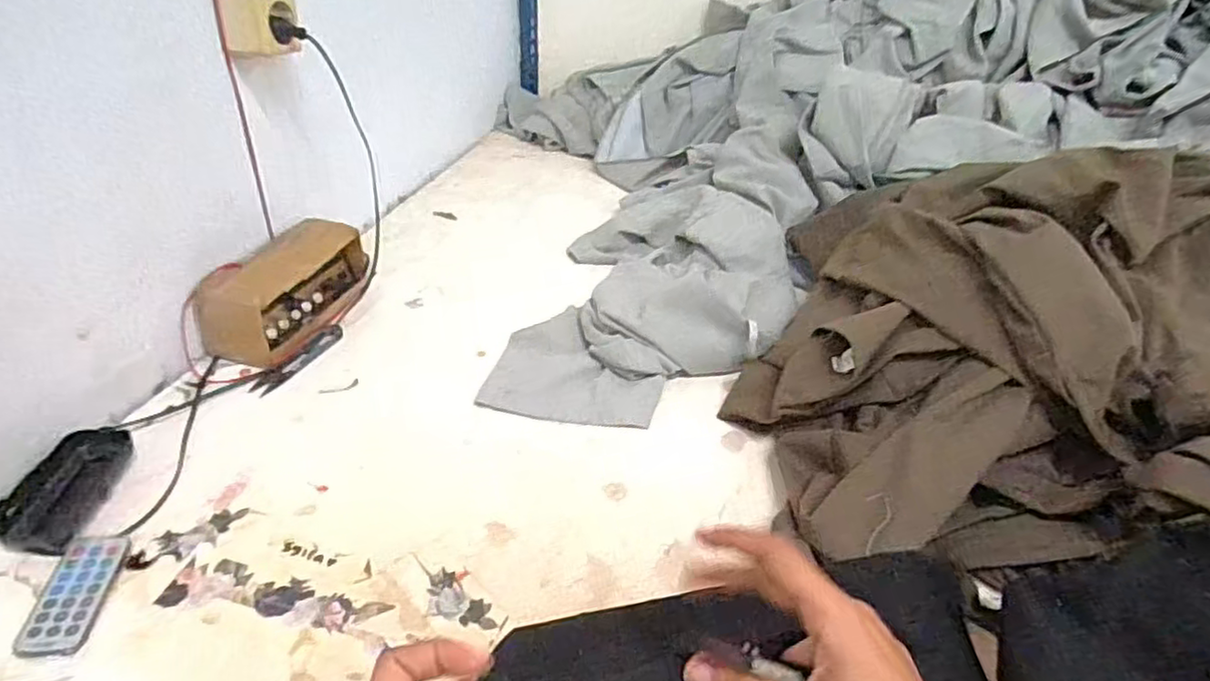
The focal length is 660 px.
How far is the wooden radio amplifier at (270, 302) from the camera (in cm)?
71.4
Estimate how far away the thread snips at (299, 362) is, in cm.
67.6
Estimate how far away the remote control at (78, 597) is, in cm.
45.6
